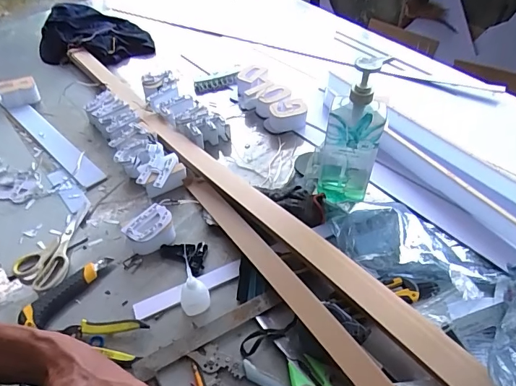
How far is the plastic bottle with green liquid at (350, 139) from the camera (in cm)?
70.1
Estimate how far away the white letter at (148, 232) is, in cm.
72.1
